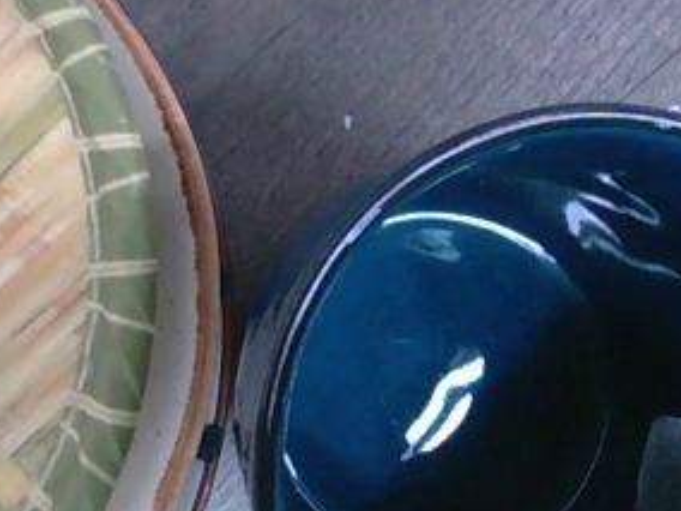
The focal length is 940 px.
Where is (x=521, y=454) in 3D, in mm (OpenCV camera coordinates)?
(36, 40, 202)

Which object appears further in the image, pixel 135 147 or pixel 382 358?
pixel 382 358

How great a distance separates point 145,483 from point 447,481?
0.068m

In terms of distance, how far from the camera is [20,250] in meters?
0.157

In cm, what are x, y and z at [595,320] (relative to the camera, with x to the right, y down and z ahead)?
(5.1, 1.2, 19.9)

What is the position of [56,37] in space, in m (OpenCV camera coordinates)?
(-0.048, -0.036, 0.151)

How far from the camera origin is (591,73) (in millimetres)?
215

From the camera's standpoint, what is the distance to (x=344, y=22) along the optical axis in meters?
0.205

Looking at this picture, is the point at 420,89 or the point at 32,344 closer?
the point at 32,344

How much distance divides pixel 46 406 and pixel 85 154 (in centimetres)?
4.2

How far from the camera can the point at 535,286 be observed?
7.82 inches

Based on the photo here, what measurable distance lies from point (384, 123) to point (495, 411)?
0.064m

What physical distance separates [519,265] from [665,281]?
3.4 cm

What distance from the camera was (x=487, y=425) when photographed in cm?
20.1

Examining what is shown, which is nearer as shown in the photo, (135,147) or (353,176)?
(135,147)

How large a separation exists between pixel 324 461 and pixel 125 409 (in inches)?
2.12

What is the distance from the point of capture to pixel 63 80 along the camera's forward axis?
0.153 meters

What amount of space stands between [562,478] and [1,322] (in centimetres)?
11.7

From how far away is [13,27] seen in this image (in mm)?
153

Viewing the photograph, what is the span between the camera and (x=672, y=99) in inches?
8.60

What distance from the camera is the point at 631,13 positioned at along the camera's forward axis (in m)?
0.217
